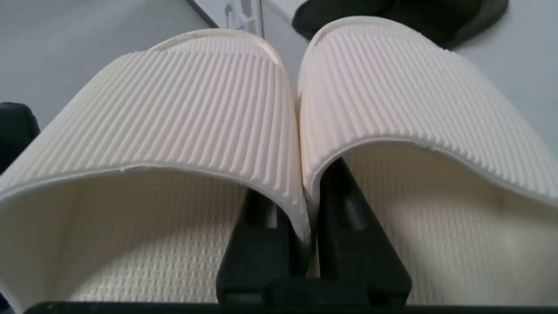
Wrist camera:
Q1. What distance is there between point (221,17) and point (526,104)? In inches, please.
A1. 28.4 inches.

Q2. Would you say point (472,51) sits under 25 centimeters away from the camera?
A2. No.

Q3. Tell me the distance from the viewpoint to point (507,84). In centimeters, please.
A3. 31.3 centimeters.

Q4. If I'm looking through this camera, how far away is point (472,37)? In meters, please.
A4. 0.322 meters.

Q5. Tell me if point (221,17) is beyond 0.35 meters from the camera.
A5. Yes.

